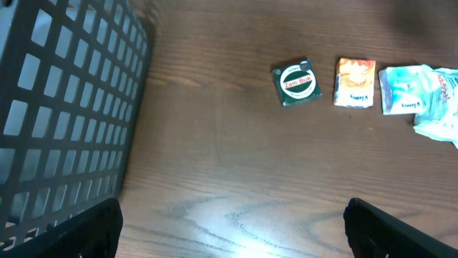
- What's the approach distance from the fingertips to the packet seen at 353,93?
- The remaining forward travel before the fingers are even with the packet seen at 353,93 is 279 mm.
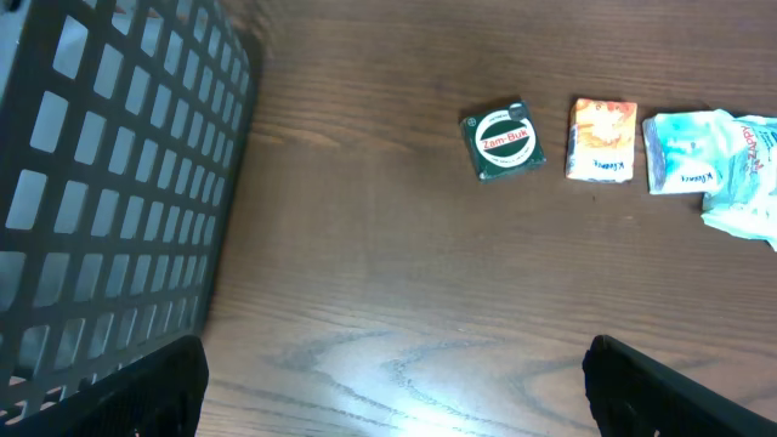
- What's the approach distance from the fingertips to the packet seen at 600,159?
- The remaining forward travel before the fingers are even with the packet seen at 600,159 is 279 mm.
